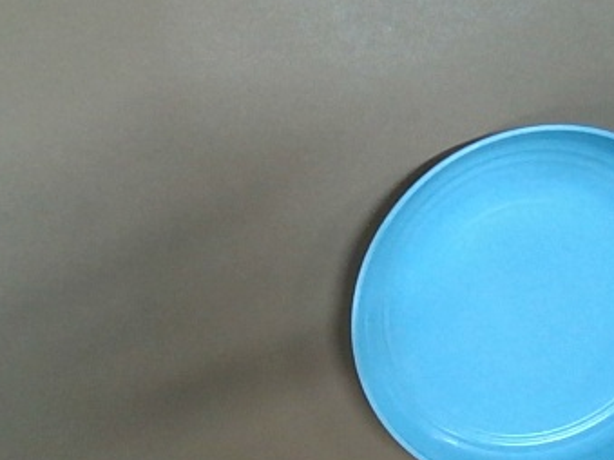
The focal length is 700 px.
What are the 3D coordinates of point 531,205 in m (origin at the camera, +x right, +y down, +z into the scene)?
(0.117, -0.013, 0.357)

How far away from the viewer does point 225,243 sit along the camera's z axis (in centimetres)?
36.4

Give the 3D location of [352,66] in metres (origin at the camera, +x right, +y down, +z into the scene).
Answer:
(0.023, -0.080, 0.347)

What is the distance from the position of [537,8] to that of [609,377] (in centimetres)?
20.2

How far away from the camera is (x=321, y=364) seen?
37.9 centimetres

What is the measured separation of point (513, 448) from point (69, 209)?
0.885ft

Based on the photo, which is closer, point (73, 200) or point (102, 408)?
point (73, 200)

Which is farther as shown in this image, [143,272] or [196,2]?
[143,272]

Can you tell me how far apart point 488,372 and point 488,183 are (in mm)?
104

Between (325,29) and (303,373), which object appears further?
(303,373)

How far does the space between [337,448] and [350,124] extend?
18.0cm

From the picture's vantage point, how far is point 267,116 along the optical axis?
0.35 meters

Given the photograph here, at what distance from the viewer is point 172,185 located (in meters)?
0.36

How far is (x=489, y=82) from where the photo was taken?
348 millimetres

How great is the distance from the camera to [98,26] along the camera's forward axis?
1.123 ft

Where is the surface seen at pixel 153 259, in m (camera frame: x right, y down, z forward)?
(-0.079, 0.016, 0.366)

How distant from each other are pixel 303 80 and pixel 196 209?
84 millimetres

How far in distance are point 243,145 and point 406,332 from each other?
129mm

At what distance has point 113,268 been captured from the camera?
1.203 feet

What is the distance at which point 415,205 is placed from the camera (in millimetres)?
347

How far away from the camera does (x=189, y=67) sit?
0.35m
